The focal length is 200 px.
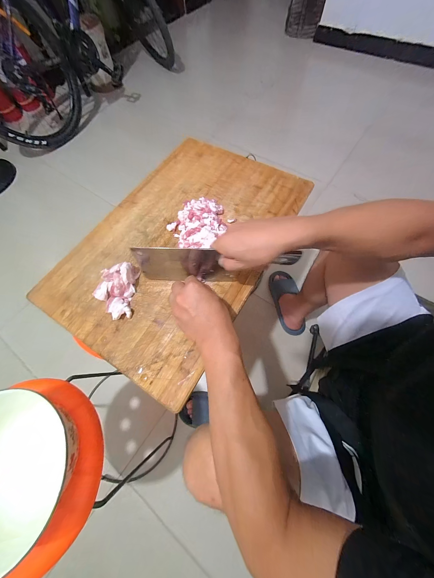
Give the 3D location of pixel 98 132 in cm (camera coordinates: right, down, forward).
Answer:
(-91.3, -120.8, 153.1)

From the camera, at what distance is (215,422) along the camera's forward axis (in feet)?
0.768

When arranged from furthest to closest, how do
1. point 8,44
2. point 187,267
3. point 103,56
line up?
point 103,56, point 8,44, point 187,267

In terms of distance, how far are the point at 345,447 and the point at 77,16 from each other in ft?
8.055

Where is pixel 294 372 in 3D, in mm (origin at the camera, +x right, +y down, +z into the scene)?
(294, 319, 755)

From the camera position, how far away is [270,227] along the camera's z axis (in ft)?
0.890

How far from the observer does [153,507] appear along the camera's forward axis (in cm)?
66.1

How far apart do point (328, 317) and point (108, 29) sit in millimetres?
2754

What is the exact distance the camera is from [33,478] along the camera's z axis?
0.328m

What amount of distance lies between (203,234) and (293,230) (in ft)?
0.686

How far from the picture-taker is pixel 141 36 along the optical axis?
1.745 meters

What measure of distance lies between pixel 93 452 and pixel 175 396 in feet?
0.618

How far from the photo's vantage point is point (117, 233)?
1.500 feet

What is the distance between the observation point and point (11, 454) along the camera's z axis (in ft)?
1.144

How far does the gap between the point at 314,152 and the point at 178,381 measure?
1.972 meters

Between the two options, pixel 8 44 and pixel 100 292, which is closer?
pixel 100 292

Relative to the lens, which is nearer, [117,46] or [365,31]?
[365,31]

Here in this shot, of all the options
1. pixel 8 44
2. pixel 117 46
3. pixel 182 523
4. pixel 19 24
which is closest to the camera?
pixel 182 523

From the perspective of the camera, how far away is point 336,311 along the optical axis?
1.505 feet

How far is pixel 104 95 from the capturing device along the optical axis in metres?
1.659

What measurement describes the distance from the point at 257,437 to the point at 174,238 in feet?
1.263

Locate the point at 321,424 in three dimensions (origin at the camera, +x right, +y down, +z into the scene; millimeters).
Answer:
(197, 255, 373)

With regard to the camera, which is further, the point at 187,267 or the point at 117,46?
the point at 117,46
